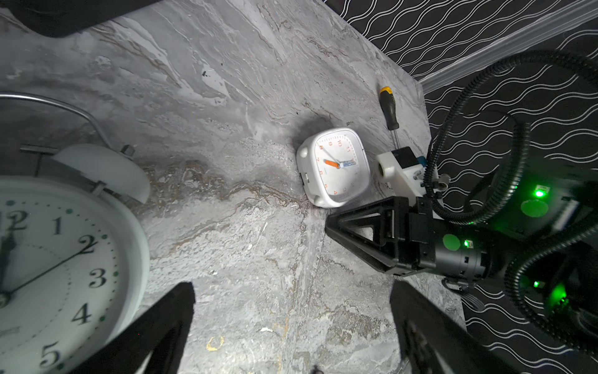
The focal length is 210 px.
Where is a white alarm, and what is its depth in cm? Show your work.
Location: (333, 166)
Edges: (322, 131), (344, 203)
Size in the image = √((344 - 322)² + (203 - 131)²) = 75 px
Physical size ≈ 9.0 cm
Depth = focal length × physical size / size in the image = 210 × 9.0 / 75 = 25.2 cm
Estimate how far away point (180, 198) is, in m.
0.183
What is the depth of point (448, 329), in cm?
6.4
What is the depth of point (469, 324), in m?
0.555
